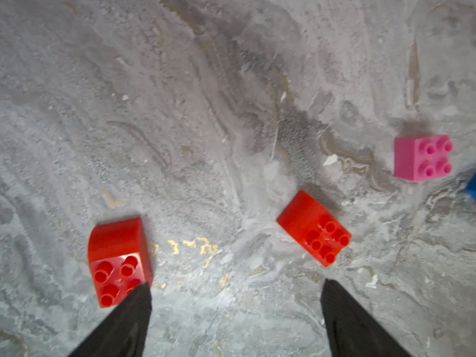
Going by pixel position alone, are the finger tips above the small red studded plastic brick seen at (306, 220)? No.
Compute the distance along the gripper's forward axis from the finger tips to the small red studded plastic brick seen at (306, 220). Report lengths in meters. Approx. 0.068 meters.
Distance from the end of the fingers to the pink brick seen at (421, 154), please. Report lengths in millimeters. 170 millimeters in a straight line.
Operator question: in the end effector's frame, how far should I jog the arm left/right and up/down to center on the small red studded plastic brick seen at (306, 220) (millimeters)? You'd move 51 millimeters to the right and 21 millimeters down.
